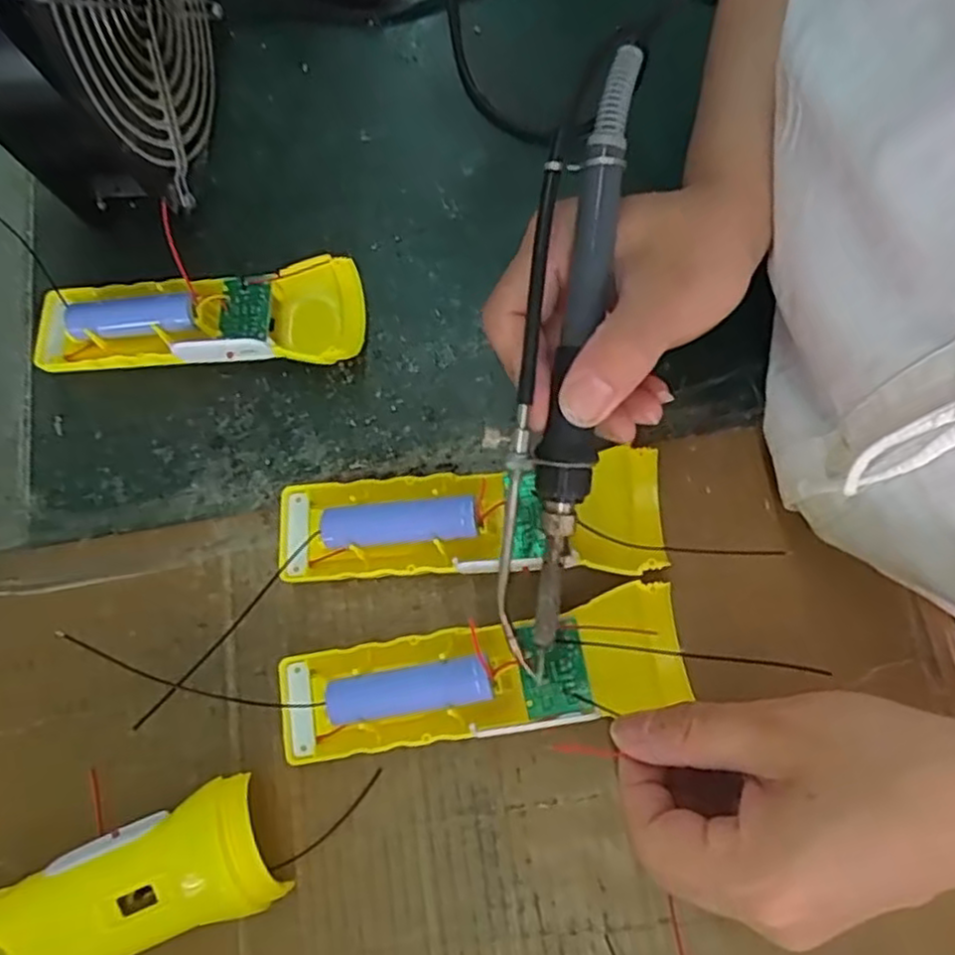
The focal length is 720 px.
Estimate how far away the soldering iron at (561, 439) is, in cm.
24.4
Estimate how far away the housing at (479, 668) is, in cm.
28.4
